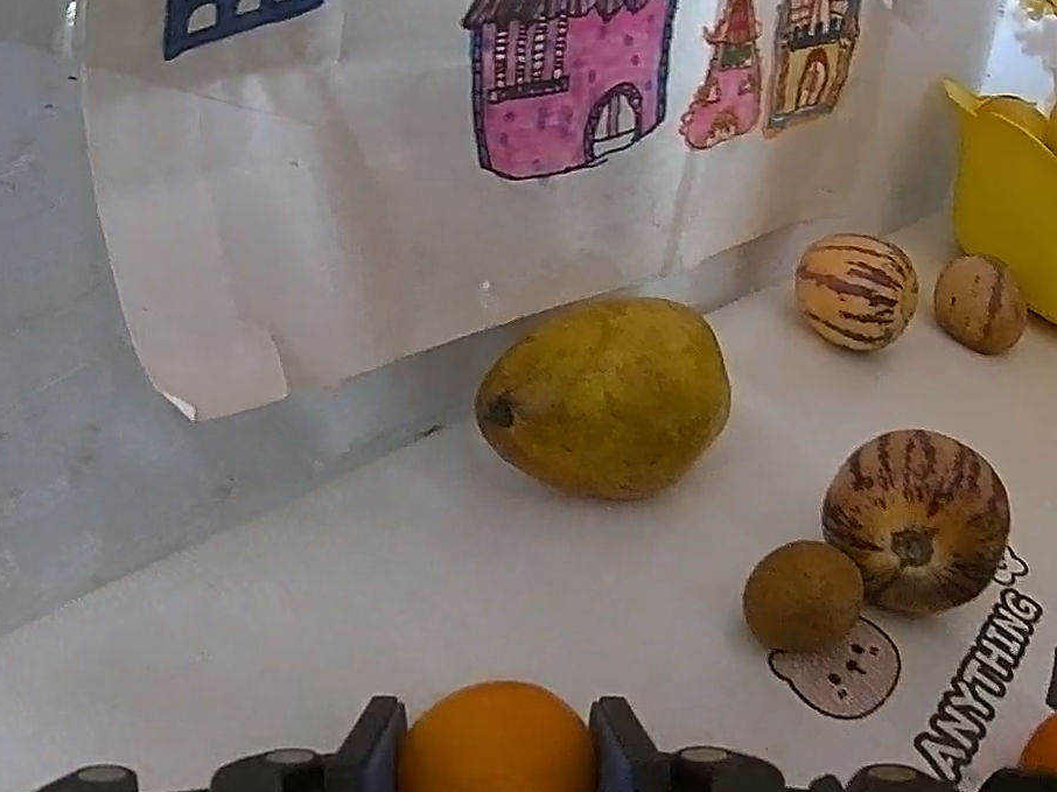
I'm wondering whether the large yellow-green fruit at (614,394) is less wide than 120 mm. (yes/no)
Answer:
Yes
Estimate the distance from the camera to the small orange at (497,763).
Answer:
129 mm
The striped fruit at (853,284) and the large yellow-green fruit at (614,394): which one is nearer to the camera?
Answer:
The large yellow-green fruit
